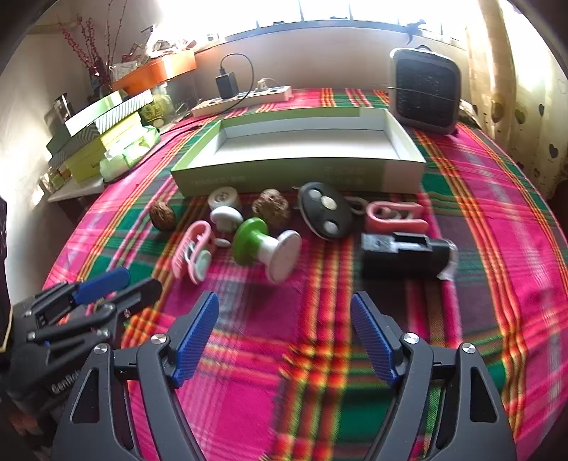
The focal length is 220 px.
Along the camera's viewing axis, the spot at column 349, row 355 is 4.0in out.
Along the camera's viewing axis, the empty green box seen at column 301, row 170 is 6.9in out.
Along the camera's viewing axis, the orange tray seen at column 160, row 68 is 15.3in out.
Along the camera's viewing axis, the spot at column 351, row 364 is 3.9in out.
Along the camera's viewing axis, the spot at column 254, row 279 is 5.7in out.
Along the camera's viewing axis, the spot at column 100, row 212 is 10.2in out.
